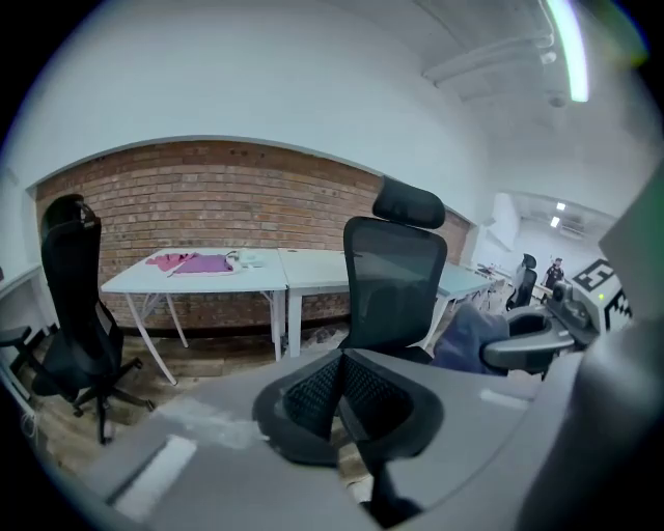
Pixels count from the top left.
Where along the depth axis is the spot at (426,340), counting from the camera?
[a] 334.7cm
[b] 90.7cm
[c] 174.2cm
[b] 90.7cm
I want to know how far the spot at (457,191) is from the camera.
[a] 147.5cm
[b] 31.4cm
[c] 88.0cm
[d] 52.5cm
[a] 147.5cm
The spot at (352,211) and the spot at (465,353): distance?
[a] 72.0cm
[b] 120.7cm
[b] 120.7cm
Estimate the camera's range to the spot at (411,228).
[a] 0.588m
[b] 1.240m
[a] 0.588m
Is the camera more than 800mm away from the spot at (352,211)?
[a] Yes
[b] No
[a] Yes
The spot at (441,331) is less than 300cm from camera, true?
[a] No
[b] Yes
[b] Yes
